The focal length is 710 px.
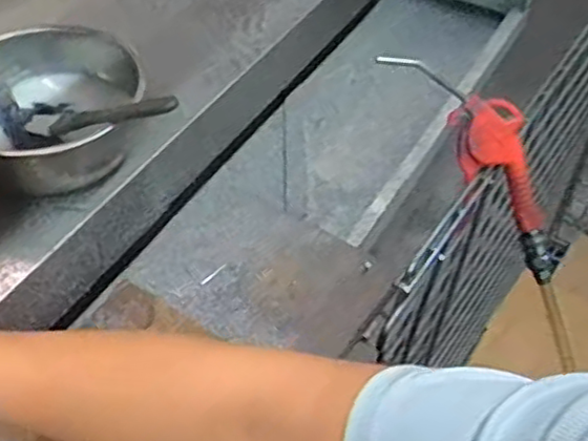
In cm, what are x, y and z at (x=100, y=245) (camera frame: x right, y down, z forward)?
(-18.6, 2.4, 66.9)

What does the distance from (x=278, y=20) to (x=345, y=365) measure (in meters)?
0.586

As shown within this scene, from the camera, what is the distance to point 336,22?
0.874 meters

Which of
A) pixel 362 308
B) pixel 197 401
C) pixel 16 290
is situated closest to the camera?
pixel 197 401

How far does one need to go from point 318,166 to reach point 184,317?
1.080 ft

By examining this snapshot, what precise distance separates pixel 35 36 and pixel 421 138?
1.528 ft

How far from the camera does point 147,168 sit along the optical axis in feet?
2.296

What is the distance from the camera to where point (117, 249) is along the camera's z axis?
69.3cm

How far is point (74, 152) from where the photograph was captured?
61.2cm

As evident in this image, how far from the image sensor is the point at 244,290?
2.137 ft

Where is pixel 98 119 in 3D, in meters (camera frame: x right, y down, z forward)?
(-0.172, -0.089, 0.612)

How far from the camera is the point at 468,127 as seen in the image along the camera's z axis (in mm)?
649

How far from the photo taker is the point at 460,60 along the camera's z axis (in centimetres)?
115.0

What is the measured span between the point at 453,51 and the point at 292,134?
0.369m

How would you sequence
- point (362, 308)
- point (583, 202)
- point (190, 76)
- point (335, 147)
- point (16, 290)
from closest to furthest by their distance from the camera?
point (16, 290) → point (362, 308) → point (190, 76) → point (335, 147) → point (583, 202)

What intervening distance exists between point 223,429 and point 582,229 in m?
1.613

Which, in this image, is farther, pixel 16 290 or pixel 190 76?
pixel 190 76

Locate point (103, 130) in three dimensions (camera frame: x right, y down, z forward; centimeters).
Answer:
(-16.5, -7.8, 60.4)

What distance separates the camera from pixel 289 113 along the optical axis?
3.125 ft

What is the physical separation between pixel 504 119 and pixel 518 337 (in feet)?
2.658

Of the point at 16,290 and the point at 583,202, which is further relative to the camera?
the point at 583,202

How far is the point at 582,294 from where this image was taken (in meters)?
1.532

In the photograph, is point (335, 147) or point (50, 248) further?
point (335, 147)
